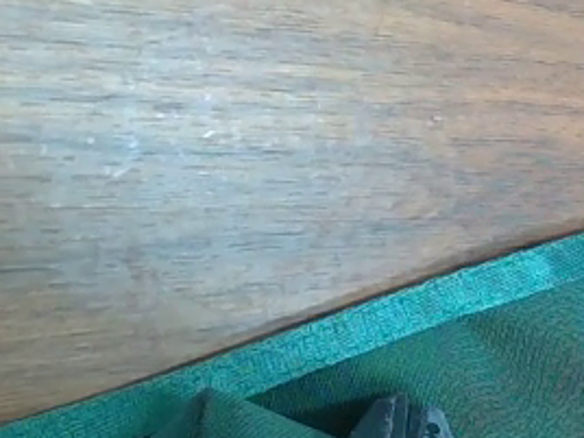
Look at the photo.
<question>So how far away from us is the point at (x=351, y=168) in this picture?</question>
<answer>Estimated at 14.7 centimetres.</answer>
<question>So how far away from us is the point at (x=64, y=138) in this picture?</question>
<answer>Estimated at 12.9 centimetres.</answer>
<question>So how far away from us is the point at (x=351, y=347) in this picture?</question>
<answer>Estimated at 14.7 centimetres.</answer>
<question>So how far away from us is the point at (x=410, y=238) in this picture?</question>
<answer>Estimated at 15.2 centimetres.</answer>
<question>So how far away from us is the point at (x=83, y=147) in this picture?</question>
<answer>Estimated at 13.0 centimetres.</answer>
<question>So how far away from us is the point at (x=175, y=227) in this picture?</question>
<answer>Estimated at 13.5 centimetres.</answer>
